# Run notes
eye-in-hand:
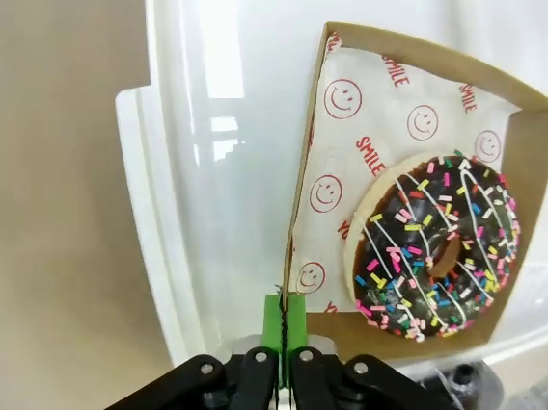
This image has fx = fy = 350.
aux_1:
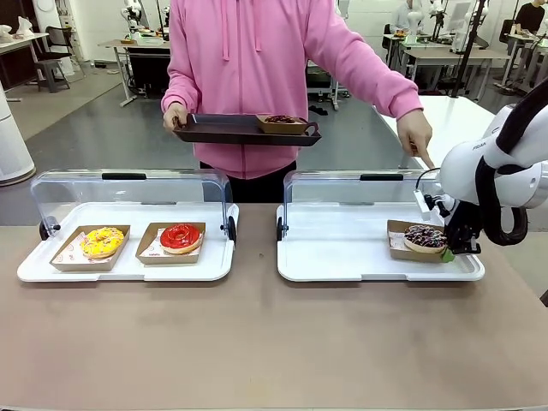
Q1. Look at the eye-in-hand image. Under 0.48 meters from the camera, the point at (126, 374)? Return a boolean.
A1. True

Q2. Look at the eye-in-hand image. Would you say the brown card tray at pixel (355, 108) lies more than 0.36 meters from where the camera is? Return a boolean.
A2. False

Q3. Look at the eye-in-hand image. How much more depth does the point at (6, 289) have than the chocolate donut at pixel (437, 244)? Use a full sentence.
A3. Compared with the chocolate donut at pixel (437, 244), the point at (6, 289) is farther from the lens by 0.029 meters.

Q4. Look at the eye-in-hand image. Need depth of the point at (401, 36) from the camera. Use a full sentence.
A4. The distance between the lens and the point at (401, 36) is 0.131 meters.

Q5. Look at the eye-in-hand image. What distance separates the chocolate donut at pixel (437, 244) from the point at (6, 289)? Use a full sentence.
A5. The actual distance between the chocolate donut at pixel (437, 244) and the point at (6, 289) is close to 0.256 meters.

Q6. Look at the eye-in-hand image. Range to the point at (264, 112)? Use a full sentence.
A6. Looking through the camera, the point at (264, 112) is about 0.153 meters away.

